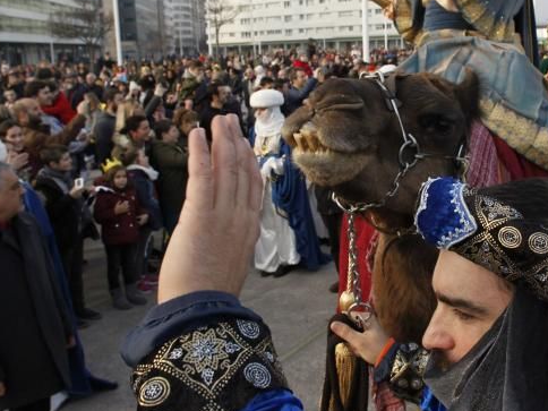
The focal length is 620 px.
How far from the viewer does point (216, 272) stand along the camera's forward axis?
104 centimetres

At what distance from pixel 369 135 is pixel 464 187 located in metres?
0.86

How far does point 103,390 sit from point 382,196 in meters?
3.93

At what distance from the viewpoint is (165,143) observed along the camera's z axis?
7.78 m

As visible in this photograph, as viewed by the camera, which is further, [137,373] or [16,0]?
[16,0]

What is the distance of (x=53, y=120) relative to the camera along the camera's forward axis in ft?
33.8

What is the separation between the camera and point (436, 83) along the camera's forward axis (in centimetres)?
230

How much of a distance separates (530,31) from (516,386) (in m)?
2.44

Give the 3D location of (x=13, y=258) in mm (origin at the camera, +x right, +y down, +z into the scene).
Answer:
(-1445, 281, 3795)

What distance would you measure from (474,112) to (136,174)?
5.24 meters

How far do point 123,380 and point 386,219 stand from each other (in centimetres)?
388

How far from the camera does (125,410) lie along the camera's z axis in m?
5.02

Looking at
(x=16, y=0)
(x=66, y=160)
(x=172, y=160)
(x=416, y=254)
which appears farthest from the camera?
(x=16, y=0)

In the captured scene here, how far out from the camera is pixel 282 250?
772 cm

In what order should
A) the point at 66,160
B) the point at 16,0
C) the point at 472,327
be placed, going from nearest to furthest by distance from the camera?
the point at 472,327, the point at 66,160, the point at 16,0

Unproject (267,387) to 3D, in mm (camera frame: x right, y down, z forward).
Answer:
(-5, 276, 992)

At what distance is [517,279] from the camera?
104 cm

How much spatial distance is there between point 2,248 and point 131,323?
9.53ft

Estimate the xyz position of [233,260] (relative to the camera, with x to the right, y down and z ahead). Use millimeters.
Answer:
(-62, 89, 1059)

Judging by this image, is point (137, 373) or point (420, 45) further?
point (420, 45)

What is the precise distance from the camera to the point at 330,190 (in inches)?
86.0

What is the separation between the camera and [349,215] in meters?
2.56
